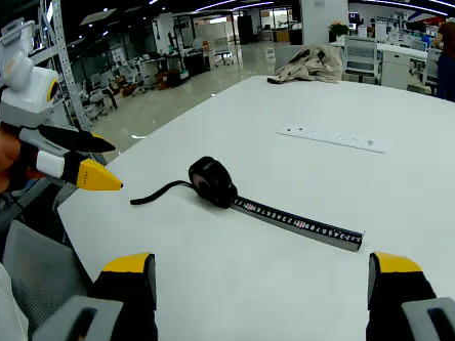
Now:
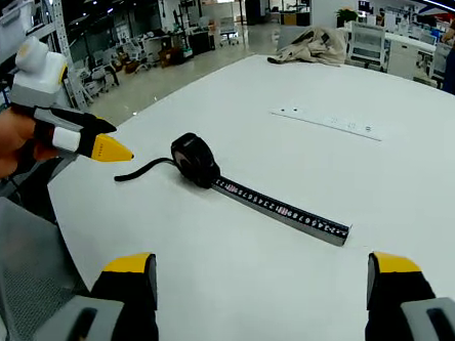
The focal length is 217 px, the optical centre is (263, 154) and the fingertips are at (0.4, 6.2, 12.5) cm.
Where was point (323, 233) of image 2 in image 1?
[339, 242]
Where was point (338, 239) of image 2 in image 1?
[353, 245]
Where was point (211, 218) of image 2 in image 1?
[228, 235]
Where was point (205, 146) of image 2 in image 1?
[223, 169]
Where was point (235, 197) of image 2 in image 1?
[253, 214]
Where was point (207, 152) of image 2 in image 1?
[225, 174]
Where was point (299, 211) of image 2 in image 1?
[316, 223]
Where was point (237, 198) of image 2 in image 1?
[255, 215]
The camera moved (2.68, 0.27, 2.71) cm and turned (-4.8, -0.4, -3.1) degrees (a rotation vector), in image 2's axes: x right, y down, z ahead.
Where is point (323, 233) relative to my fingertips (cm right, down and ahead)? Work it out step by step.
Match in image 1: (339, 242)
Lens distortion: too large to triangulate
Estimated depth ≈ 27.9 cm
Right of the camera ≈ 8.3 cm
Down from the camera ≈ 11.0 cm
From the fingertips = (right, down, depth) - fingertips = (8.3, 11.0, 27.9) - (0.4, 6.2, 12.5) = (7.9, 4.8, 15.4) cm
Would the fingertips close on that exact spot? no
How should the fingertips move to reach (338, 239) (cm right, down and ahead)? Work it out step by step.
Match in image 1: (353, 245)
Lens distortion: too large to triangulate
Estimated depth ≈ 26.9 cm
Right of the camera ≈ 10.3 cm
Down from the camera ≈ 11.6 cm
From the fingertips = (right, down, depth) - fingertips = (10.3, 11.6, 26.9) - (0.4, 6.2, 12.5) = (9.9, 5.4, 14.4) cm
Would the fingertips close on that exact spot? no
